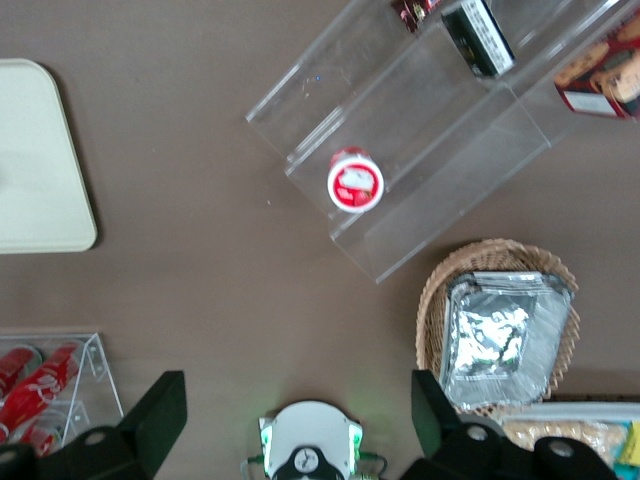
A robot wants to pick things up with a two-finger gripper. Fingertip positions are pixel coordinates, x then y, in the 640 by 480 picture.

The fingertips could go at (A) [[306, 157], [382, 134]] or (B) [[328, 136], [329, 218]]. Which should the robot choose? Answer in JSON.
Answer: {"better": "B", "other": "slips"}

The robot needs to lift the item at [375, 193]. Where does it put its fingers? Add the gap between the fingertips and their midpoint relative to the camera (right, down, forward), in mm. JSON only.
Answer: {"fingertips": [[319, 188], [389, 169]], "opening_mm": 76, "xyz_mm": [31, -65, 408]}

